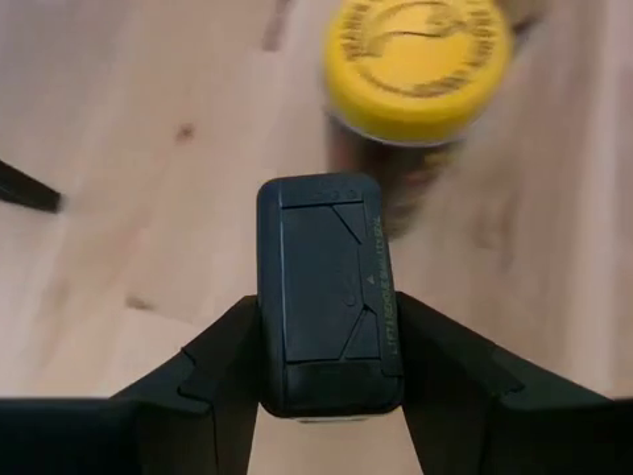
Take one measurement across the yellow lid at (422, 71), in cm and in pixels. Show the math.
Physical size ≈ 4.5 cm
Opposite edges: (325, 71), (503, 71)
Size in the image = 503 − 325 = 178 px
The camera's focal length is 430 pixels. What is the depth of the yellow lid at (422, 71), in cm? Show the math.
Depth = focal length × physical size / size in the image = 430 × 4.5 / 178 = 10.9 cm
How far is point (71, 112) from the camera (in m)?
0.242
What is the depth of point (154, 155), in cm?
22.9
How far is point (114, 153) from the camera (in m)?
0.232
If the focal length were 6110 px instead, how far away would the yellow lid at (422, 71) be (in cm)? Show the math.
Depth = focal length × physical size / size in the image = 6110 × 4.5 / 178 = 154.5 cm
